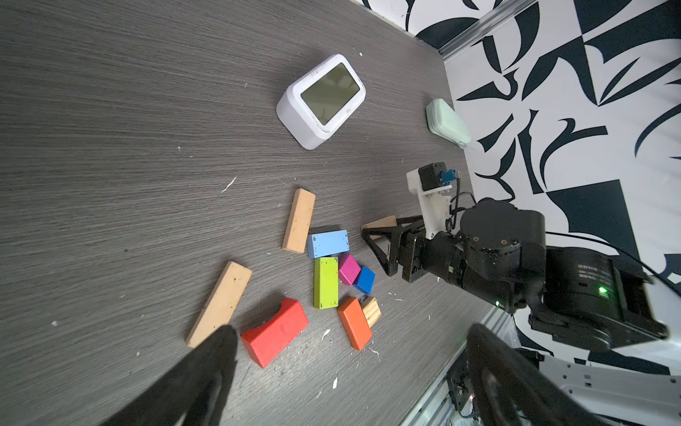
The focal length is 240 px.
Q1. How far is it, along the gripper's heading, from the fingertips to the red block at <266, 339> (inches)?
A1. Roughly 4 in.

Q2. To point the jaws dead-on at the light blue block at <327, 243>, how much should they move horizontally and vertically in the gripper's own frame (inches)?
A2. The alignment correction needed for the light blue block at <327, 243> in the gripper frame is 1 in to the left and 4 in down.

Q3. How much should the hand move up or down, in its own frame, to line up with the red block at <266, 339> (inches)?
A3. For the arm to point straight at the red block at <266, 339>, its up/down shift in the gripper's frame is 5 in down.

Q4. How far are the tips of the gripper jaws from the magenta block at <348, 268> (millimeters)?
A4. Distance is 246 mm.

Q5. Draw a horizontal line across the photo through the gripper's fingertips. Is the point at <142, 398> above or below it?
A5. The point at <142, 398> appears below the gripper's fingertips in the photo.

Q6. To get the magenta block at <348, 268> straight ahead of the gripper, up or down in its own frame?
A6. To aim directly at the magenta block at <348, 268>, the end effector must shift, in its own frame, down.

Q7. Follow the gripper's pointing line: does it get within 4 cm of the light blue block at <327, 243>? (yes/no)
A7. no

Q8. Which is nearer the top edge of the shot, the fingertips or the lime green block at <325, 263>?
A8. The lime green block at <325, 263> is nearer the top of the shot than the fingertips.

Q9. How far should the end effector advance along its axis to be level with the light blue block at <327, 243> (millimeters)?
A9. 204 mm ahead.

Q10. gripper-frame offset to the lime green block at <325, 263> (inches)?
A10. It's 1 in to the left, 5 in down and 7 in forward in the gripper's frame.

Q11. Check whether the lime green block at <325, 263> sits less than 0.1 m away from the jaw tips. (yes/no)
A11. no

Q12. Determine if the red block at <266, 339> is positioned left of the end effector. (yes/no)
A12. yes

